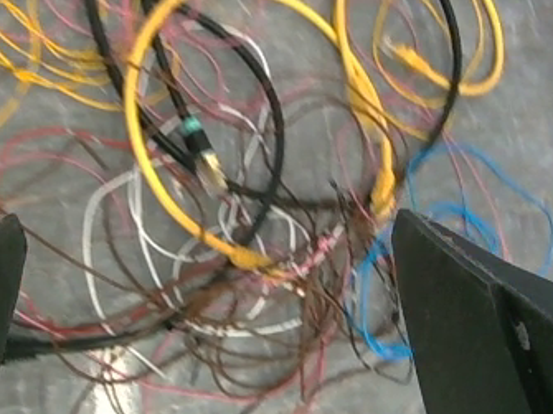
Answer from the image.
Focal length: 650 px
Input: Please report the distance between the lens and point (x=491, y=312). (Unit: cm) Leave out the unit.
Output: 10.2
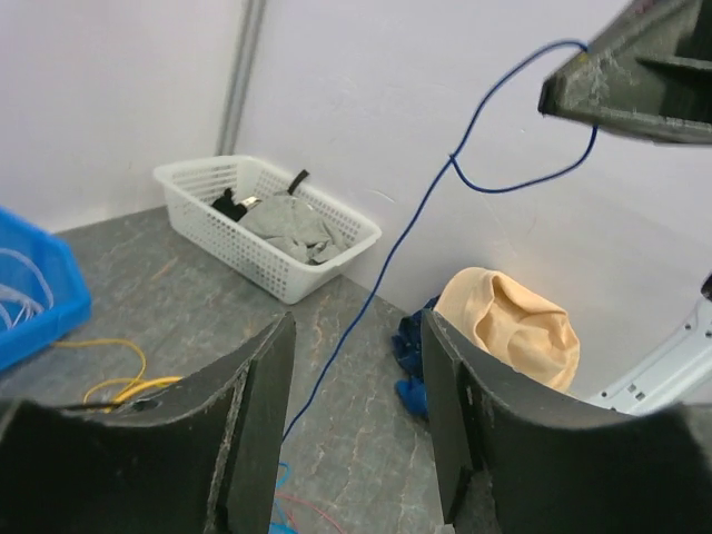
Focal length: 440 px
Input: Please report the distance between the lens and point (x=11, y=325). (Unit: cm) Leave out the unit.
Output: 47.9
